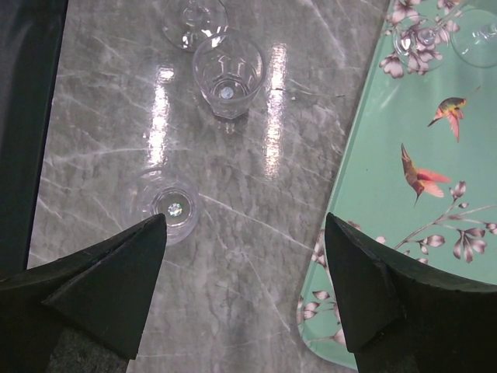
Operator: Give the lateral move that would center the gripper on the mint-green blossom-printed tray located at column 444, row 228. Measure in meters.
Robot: 0.213 m right
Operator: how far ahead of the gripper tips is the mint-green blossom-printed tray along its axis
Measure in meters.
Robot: 0.096 m
